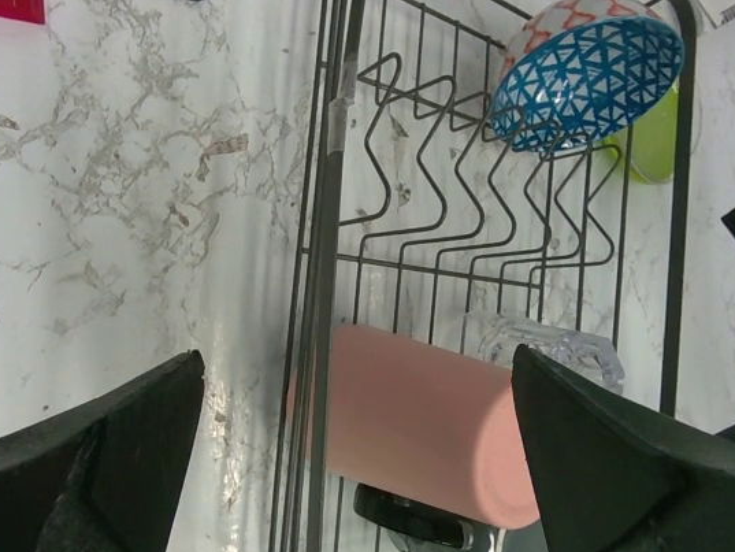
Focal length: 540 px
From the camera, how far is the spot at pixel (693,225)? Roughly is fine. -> 58 cm.
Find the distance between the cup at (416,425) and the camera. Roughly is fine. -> 22 cm.
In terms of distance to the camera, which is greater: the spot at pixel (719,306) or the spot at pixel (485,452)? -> The spot at pixel (719,306).
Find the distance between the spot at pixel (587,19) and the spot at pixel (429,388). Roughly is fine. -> 22 cm.
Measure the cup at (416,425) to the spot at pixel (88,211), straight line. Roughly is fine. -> 19 cm.
